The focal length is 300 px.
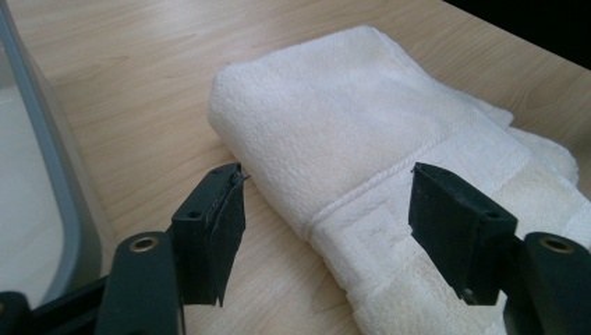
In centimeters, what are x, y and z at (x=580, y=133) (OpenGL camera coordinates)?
(24.6, 3.0, -26.0)

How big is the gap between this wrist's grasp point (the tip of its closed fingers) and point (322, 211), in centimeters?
4.4

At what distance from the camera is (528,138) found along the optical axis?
0.679 ft

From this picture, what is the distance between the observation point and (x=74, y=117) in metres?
0.237

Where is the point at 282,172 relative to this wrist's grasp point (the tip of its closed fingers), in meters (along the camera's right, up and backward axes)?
(-0.017, 0.005, -0.050)

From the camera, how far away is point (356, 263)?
5.93 inches

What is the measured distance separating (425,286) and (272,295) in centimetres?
8.0

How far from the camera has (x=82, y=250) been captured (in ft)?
0.288

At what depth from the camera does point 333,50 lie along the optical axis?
0.226 m

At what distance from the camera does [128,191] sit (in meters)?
0.201

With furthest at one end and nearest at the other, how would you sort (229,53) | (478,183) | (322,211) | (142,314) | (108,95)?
(229,53), (108,95), (478,183), (322,211), (142,314)

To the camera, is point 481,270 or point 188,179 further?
point 188,179

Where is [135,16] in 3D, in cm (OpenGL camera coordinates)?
(-17.7, 16.8, -33.3)

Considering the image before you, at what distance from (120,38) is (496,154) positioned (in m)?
0.348

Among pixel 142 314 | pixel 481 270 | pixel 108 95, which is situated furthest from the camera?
pixel 108 95

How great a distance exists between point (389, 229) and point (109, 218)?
168 mm

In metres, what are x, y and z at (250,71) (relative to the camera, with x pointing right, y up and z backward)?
(-0.029, 0.061, -0.191)

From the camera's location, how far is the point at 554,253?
6.0 centimetres

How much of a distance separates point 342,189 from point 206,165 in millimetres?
105

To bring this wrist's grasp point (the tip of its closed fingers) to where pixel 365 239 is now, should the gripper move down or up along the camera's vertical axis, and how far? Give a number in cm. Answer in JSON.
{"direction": "down", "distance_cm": 2.9}

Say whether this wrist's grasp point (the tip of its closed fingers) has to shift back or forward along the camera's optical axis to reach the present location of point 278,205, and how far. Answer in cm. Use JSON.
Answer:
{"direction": "forward", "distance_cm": 5.7}

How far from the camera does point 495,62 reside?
1.054 feet

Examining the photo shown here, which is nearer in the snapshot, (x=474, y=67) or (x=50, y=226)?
(x=50, y=226)

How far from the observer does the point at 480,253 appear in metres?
0.070

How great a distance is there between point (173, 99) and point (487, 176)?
0.786 feet

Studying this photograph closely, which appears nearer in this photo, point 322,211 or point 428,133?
point 322,211
